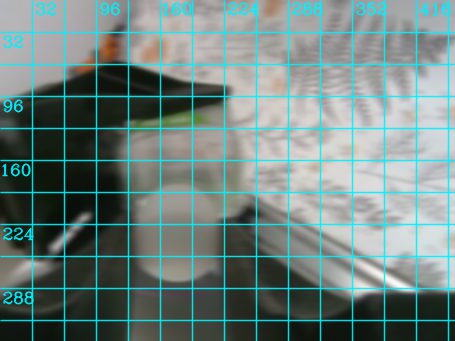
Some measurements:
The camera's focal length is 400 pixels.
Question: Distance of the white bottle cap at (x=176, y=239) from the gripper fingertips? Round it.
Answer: Roughly 0.01 m.

